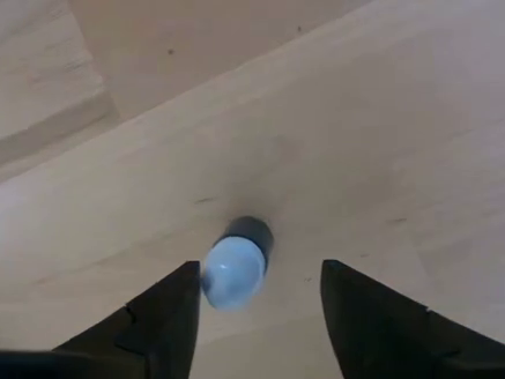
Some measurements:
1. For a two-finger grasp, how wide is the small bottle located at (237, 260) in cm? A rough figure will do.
2 cm
